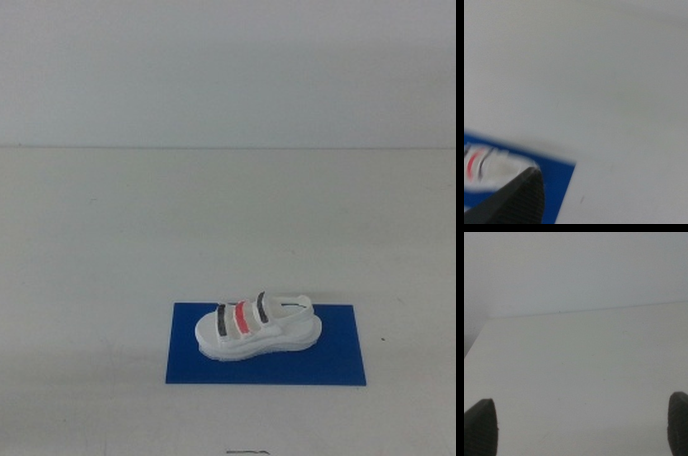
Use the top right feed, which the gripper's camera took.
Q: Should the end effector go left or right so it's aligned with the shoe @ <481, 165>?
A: left
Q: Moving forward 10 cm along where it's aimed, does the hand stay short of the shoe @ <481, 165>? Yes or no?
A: yes
